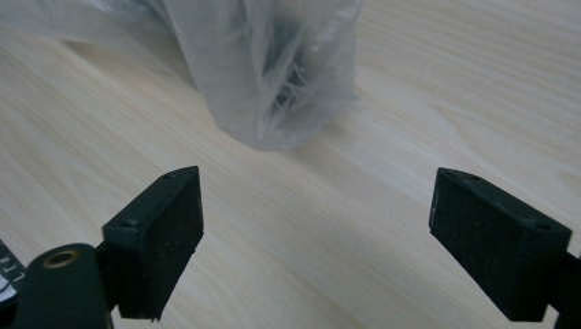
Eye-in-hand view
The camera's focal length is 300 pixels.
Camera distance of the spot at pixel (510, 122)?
Roughly 8.0 in.
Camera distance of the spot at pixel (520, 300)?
Roughly 2.7 in.
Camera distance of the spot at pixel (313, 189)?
Roughly 8.0 in.
